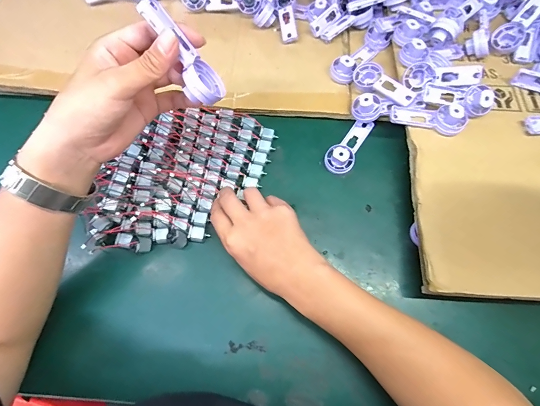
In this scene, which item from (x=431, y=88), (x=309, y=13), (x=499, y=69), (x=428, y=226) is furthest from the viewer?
(x=309, y=13)

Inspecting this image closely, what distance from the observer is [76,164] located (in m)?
0.274

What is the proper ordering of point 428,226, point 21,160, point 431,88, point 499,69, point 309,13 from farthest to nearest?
point 309,13 > point 499,69 > point 431,88 > point 428,226 > point 21,160

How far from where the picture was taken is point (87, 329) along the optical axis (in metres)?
0.383

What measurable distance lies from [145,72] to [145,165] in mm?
178

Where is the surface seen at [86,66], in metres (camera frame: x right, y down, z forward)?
(-0.150, -0.112, 0.260)

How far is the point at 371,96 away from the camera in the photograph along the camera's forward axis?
428mm

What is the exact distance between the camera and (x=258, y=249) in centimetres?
32.9

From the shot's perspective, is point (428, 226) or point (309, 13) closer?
point (428, 226)

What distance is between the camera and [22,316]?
0.311 meters

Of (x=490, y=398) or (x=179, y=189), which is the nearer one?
(x=490, y=398)

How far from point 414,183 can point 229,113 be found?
0.884 feet

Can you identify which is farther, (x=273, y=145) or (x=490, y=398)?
(x=273, y=145)

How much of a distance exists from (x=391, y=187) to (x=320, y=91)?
17.8 cm

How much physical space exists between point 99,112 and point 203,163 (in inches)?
7.52

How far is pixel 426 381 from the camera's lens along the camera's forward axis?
29.6 centimetres

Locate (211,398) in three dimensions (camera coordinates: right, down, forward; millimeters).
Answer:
(-65, 217, 351)

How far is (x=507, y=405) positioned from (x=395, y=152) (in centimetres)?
29.7

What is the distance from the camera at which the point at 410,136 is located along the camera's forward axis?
41.5 centimetres

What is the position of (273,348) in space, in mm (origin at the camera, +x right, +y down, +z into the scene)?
(4, 171, 372)

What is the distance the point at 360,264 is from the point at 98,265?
340mm

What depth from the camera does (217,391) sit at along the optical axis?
35.7cm

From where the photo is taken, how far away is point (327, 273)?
0.325 metres
